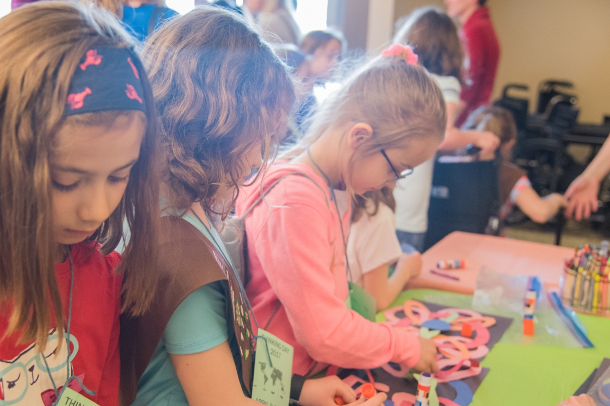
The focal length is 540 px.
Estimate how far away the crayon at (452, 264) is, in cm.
183.2
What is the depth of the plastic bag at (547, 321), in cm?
150.3
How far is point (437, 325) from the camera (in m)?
1.352
